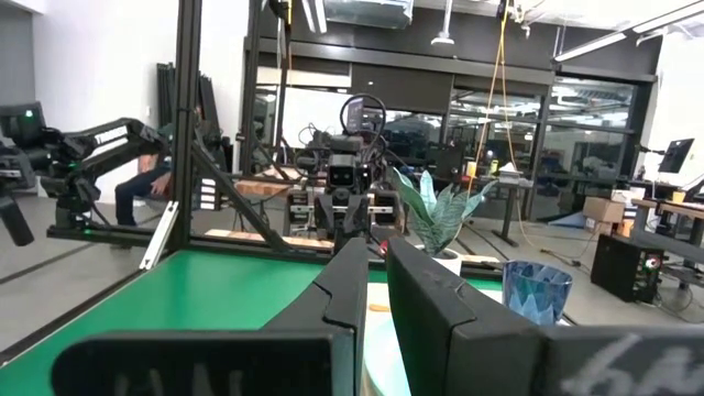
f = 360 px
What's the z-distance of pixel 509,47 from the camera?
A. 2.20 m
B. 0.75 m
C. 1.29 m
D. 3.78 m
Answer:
D
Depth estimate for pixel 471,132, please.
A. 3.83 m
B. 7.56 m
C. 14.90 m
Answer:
A
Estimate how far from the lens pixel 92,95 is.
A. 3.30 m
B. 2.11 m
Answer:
A
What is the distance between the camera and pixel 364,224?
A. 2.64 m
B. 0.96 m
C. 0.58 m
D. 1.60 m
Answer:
C
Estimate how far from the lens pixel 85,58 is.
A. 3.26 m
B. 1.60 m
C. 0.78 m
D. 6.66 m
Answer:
A
